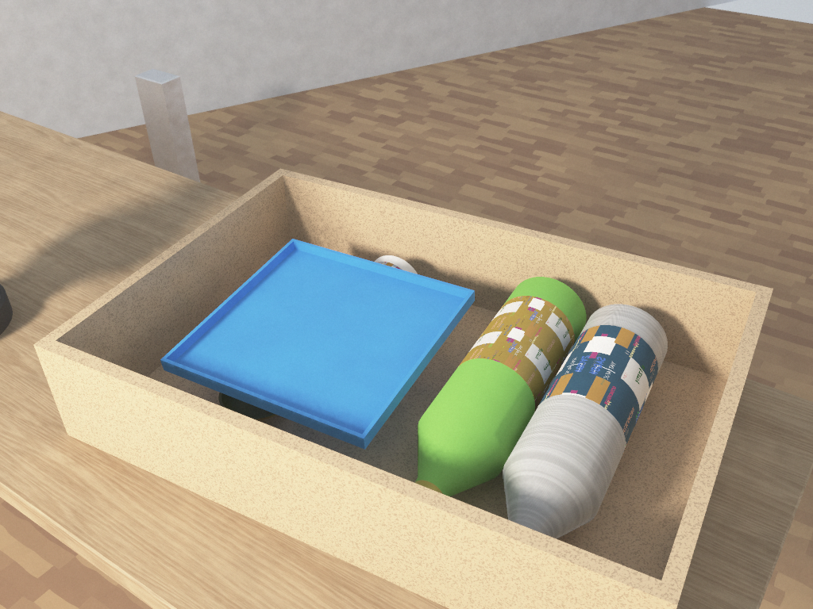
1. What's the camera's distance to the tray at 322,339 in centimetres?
Depth: 83.9 cm.
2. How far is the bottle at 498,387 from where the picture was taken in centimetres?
The bottle at 498,387 sits about 75.4 cm away.
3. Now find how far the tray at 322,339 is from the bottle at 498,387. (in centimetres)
Approximately 19.5 cm.
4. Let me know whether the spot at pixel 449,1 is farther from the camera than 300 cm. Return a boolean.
True
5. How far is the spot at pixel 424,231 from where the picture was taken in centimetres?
The camera is 97.3 cm from the spot at pixel 424,231.
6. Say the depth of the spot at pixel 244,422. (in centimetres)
Looks like 67.9 cm.
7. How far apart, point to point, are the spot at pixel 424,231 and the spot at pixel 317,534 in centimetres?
It comes to 40.3 cm.
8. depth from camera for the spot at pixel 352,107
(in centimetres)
Somewhere near 373.2 cm.
